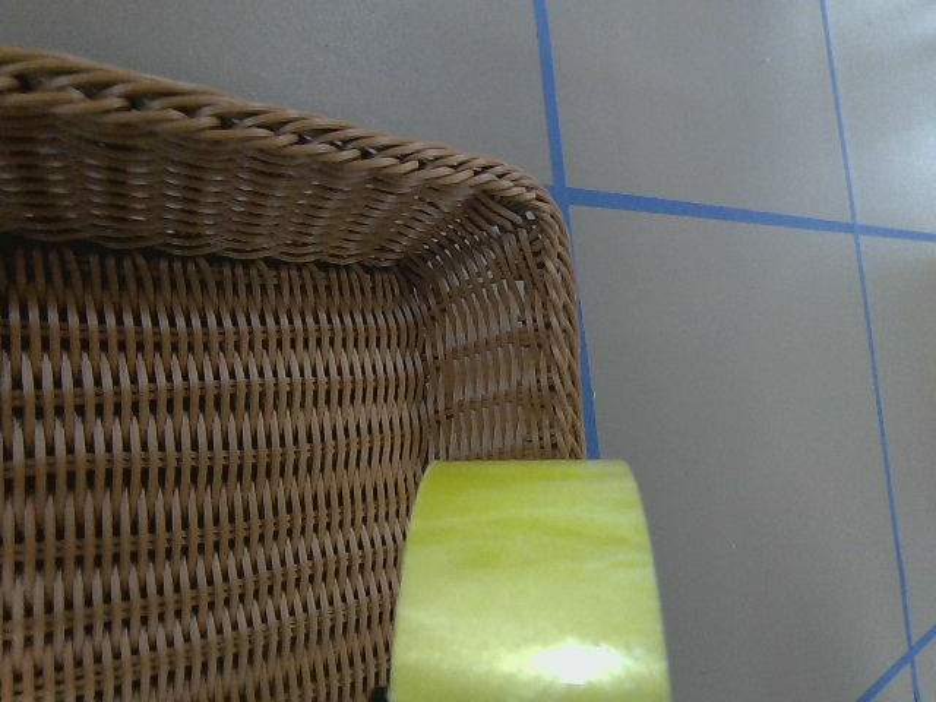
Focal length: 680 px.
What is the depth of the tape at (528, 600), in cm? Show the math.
Real size ≈ 5.5 cm
Opposite edges: (402, 581), (654, 581)
Size in the image = 654 - 402 = 252 px
Depth = focal length · real size / size in the image = 680 · 5.5 / 252 = 14.8 cm
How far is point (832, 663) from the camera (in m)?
0.525
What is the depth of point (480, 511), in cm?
15.9
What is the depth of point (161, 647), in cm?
22.0
